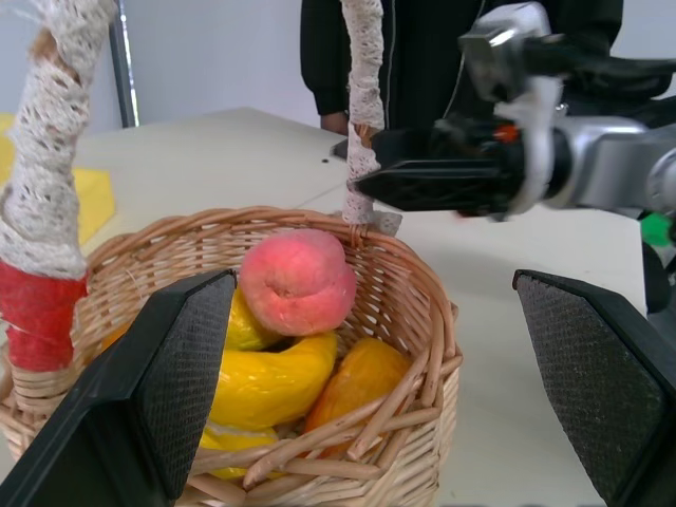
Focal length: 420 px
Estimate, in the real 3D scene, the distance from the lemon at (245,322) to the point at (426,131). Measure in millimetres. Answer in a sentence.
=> The real-world distance between the lemon at (245,322) and the point at (426,131) is approximately 154 mm.
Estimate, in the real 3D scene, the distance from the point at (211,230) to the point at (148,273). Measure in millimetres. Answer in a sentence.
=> The real-world distance between the point at (211,230) and the point at (148,273) is approximately 47 mm.
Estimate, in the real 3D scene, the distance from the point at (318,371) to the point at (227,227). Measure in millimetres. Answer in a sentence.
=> The real-world distance between the point at (318,371) and the point at (227,227) is approximately 119 mm.
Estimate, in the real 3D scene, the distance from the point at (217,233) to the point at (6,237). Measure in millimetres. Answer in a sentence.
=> The real-world distance between the point at (217,233) and the point at (6,237) is approximately 168 mm.
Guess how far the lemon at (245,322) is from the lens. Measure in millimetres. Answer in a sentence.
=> From the viewpoint of this photo, the lemon at (245,322) is 236 mm away.
